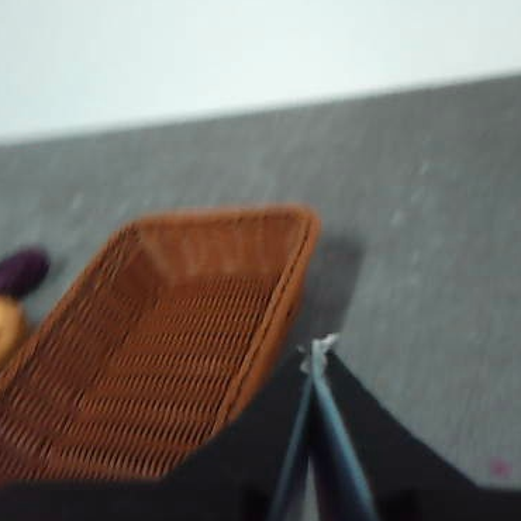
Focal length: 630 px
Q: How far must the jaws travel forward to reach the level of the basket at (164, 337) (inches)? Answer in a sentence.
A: The along-axis distance from the fingertips to the basket works out to 13.2 in.
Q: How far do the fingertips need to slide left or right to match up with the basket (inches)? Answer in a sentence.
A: To be in line with the basket, the fingertips should slide 5.0 in to the left.
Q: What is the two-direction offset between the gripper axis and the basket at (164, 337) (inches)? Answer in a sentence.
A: To line the gripper up with the basket at (164, 337) in its own frame, it should move 5.0 in to the left and 7.4 in down.
